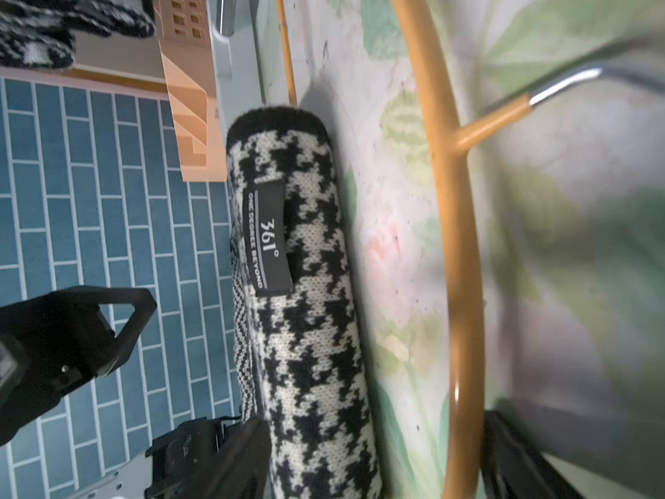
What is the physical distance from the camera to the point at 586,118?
2.27 inches

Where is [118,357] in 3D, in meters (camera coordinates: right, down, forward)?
(-0.158, 0.076, 0.233)

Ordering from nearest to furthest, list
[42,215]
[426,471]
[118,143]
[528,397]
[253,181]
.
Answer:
1. [528,397]
2. [426,471]
3. [253,181]
4. [42,215]
5. [118,143]

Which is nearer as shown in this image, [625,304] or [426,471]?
[625,304]

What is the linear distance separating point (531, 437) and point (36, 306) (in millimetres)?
299

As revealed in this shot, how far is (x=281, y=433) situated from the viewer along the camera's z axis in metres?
0.146

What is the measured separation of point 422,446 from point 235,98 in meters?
0.324

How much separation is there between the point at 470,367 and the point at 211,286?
29.17 inches

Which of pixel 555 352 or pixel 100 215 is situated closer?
pixel 555 352

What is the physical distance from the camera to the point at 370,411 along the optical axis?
0.536 feet

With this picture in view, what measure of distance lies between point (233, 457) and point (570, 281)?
0.093 metres

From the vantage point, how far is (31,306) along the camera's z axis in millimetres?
222

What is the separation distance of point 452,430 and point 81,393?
79.4 centimetres

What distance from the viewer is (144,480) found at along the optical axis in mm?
370

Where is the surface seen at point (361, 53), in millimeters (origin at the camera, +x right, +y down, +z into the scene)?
(15, -87, 140)

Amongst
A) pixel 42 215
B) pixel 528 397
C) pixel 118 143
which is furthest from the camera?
pixel 118 143

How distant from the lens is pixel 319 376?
14.3 centimetres

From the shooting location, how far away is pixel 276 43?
0.868 ft

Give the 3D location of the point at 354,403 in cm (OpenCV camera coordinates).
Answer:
(1.2, 7.4, 14.5)

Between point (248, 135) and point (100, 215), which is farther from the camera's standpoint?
point (100, 215)

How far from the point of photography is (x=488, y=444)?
72 mm

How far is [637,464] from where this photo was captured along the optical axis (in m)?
0.052

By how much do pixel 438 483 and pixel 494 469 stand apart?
0.189 ft
